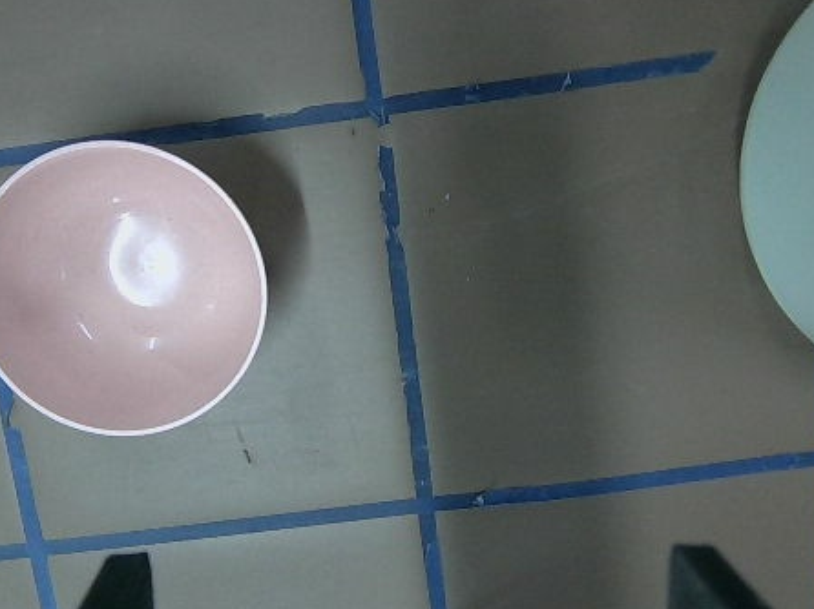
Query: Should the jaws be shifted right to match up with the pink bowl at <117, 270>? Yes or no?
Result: no
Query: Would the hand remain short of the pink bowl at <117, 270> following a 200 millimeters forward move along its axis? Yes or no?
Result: yes
